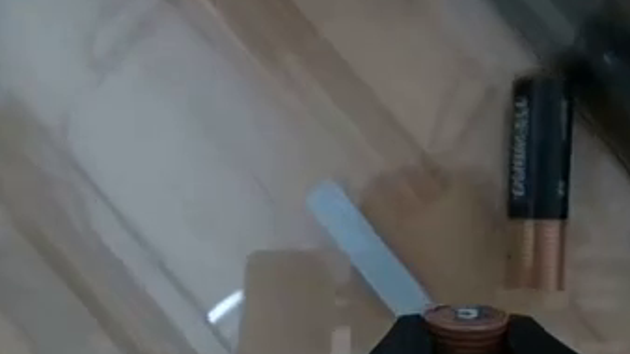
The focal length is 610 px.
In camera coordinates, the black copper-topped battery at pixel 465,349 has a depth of 88 mm.
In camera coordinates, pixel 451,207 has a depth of 145 mm.
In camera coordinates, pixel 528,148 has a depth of 130 mm.
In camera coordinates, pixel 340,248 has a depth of 150 mm.
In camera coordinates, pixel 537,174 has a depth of 128 mm.
